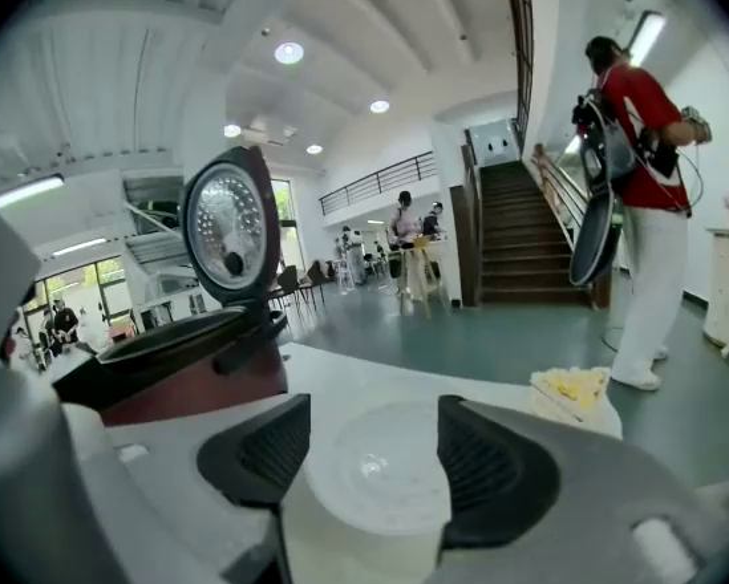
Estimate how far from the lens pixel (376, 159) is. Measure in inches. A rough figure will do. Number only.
226

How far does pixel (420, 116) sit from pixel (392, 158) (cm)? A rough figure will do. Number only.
155

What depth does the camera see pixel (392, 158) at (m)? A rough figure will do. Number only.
5.52

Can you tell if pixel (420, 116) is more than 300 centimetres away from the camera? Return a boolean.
True

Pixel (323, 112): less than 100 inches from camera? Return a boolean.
False

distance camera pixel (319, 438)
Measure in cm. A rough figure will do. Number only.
25

